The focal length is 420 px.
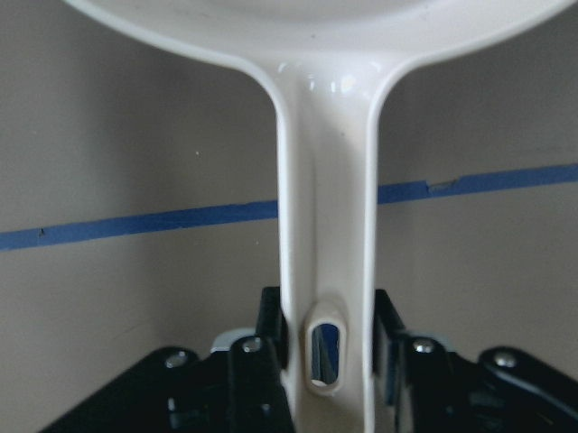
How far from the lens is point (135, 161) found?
7.72 inches

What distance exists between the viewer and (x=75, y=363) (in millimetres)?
227

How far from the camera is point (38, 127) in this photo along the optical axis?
189mm

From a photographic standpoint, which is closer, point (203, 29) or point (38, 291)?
point (203, 29)

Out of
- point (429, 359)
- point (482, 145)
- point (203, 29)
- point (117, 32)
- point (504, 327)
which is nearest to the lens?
point (429, 359)

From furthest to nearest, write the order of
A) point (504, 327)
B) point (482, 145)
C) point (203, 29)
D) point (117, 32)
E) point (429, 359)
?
point (504, 327) > point (482, 145) > point (117, 32) > point (203, 29) > point (429, 359)

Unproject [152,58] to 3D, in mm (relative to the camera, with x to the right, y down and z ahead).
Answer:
(-61, -68, 181)

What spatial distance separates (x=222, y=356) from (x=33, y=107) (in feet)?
0.497

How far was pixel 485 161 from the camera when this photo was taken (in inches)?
8.12

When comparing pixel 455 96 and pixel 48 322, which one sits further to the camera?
pixel 48 322

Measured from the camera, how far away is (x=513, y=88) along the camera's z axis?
19.6 centimetres

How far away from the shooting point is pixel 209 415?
3.90 inches

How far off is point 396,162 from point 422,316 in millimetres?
87

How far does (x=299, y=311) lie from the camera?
148mm

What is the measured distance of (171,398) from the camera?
0.096m

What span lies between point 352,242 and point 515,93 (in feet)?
0.383

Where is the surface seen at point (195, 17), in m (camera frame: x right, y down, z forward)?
(-0.036, -0.073, 0.153)

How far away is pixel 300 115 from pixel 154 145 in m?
0.082

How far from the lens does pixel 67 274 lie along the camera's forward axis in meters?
0.212

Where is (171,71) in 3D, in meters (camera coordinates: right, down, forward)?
(-0.053, -0.063, 0.183)

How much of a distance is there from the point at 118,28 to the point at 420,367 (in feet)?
0.454
